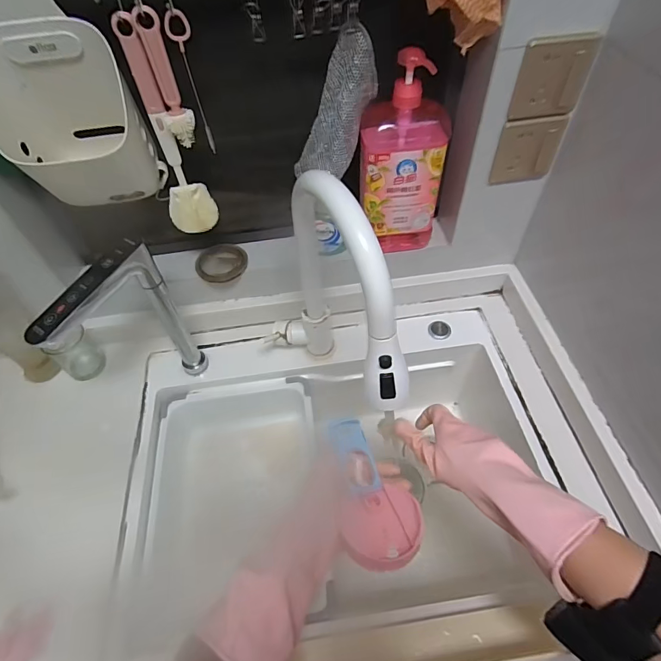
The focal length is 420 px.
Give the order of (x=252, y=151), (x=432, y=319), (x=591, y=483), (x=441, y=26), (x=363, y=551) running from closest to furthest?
(x=363, y=551), (x=441, y=26), (x=591, y=483), (x=252, y=151), (x=432, y=319)

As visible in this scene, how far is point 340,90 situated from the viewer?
518mm

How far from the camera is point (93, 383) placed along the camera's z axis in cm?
70.8

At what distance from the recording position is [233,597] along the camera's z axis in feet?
1.143

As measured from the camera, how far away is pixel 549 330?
65.6 cm

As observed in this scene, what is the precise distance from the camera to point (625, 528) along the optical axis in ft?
1.717

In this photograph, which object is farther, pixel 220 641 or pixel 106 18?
pixel 106 18

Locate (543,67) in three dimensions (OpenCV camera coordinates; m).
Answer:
(0.247, -0.305, 0.483)

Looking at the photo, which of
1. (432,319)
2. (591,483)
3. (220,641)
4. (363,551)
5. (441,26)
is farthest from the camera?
(432,319)

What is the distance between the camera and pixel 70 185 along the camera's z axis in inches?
20.54

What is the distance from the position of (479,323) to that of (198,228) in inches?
19.37

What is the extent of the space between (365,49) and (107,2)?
0.888 ft

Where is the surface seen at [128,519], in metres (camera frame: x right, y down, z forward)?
(-0.279, 0.261, 0.576)

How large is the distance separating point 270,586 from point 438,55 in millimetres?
633

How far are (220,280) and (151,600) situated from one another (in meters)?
0.460

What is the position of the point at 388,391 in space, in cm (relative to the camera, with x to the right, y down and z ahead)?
(6.1, 6.3, 43.3)

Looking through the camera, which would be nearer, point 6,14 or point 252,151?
point 6,14

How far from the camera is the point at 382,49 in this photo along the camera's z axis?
0.568 m

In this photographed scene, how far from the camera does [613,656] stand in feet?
1.079

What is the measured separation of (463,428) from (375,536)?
148 mm

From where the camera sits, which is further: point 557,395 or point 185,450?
point 185,450

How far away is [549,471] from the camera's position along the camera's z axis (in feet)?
1.905

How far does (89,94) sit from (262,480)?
26.46 inches
